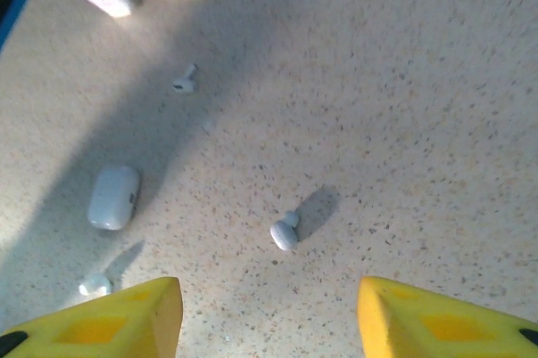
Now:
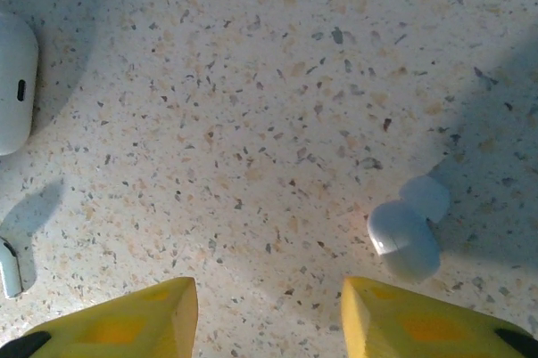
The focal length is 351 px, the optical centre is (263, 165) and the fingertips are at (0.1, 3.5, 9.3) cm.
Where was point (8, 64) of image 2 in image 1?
[126, 187]
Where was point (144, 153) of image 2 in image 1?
[185, 221]
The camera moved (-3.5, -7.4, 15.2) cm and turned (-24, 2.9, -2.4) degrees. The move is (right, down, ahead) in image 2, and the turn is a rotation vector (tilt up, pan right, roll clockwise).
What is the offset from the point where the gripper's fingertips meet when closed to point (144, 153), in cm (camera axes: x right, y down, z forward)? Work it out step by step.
Match in image 1: (185, 221)
Lens distortion: small
With the camera's turn undone = (185, 221) rotated by (24, -2.9, 2.4) degrees = (165, 67)
Parallax in y = 67 - 153 = -86 px
Pixels from centre = 67 - 165 = -98 px
Depth = (focal length × move down - pixels from centre × move ahead) / parallax = (351 × (-7.4) - (-98) × 15.2) / (-86) = (-2597.4 - (-1489.6)) / (-86) = -1107.8 / (-86) = 12.9 cm
Right of the camera = (x - centre x) × depth / focal length = (144 - 263) × 12.9 / 351 = -4.4 cm
Down from the camera = (y - centre y) × depth / focal length = (153 - 165) × 12.9 / 351 = -0.4 cm
From the fingertips = (right, down, depth) - fingertips = (-4.4, -0.4, 12.9) - (0.1, 3.5, 9.3) = (-4.5, -3.9, 3.6) cm
Would closing now pinch that exact spot? no
